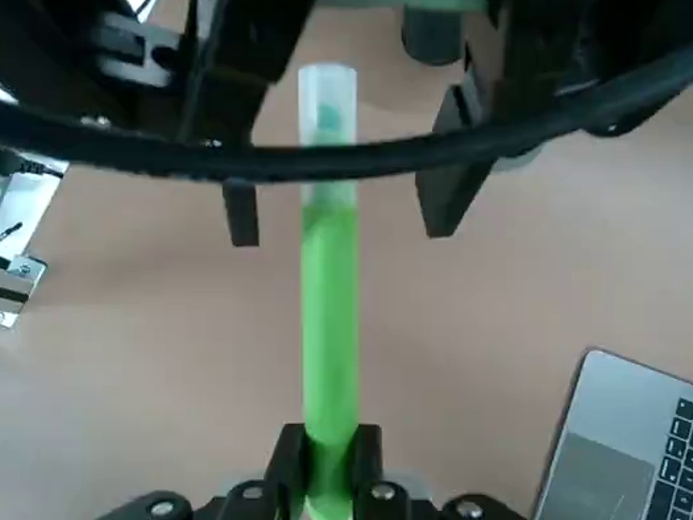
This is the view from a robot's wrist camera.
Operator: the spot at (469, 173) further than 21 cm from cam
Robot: no
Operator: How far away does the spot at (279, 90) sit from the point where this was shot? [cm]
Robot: 60.1
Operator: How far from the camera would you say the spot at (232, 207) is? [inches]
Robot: 5.8
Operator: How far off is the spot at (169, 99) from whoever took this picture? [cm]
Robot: 11.9
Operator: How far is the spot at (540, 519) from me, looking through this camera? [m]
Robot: 0.456
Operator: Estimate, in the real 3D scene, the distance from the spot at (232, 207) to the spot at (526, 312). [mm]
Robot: 424
